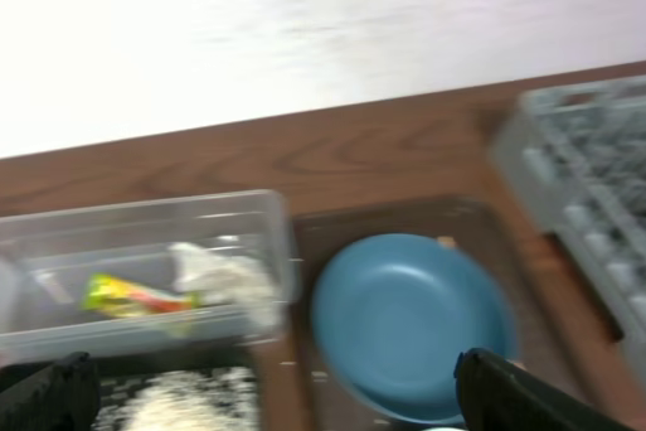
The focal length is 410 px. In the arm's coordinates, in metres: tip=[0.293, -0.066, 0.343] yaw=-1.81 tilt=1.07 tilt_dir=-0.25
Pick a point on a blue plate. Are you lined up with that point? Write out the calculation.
Blue plate: pixel (411, 306)
Spot straight below the gripper: below the image
Error right in the image ≈ 0.166 m
Error up in the image ≈ 0.170 m
Image right, in the arm's axes = (cos(yaw), sin(yaw)) = (cos(-1.81), sin(-1.81)) = (-0.237, -0.972)
Image up, in the arm's axes = (-sin(yaw), cos(yaw)) = (0.972, -0.237)
Move = error right × image right + error up × image up = 0.166 × (-0.237, -0.972) + 0.170 × (0.972, -0.237) = (0.126, -0.202) m
Target = tip + move = (0.293, -0.066) + (0.126, -0.202) = (0.419, -0.268) m
Distance to move = √(0.126² + (-0.202)²) = 0.238 m
Lined up (within 0.02 m)? 0.238 ≥ 0.02, so no
